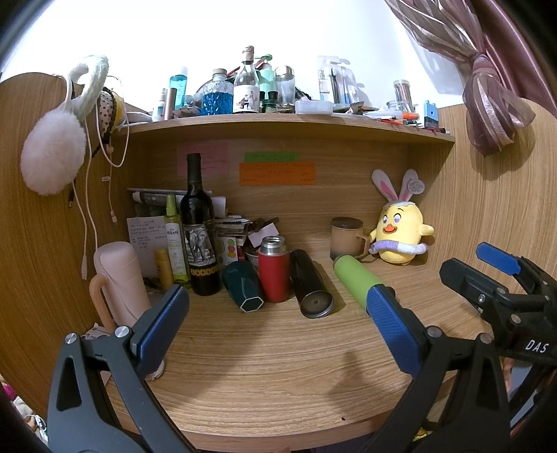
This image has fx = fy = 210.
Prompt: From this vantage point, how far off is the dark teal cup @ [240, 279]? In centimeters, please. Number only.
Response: 39.0

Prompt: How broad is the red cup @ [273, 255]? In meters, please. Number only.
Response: 0.058

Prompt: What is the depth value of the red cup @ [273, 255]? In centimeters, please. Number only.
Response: 38.4

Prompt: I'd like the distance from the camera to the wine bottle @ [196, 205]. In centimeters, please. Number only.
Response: 38.7

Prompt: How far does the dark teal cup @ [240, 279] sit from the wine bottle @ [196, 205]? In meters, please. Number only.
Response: 0.164

